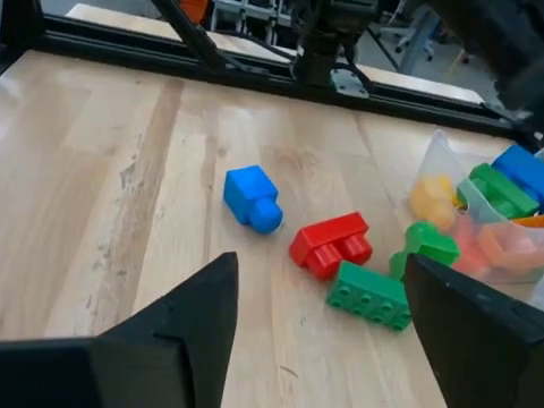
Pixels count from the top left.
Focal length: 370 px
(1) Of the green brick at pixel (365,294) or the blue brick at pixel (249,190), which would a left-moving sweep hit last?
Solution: the blue brick
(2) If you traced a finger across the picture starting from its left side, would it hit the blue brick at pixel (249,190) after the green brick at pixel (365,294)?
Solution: no
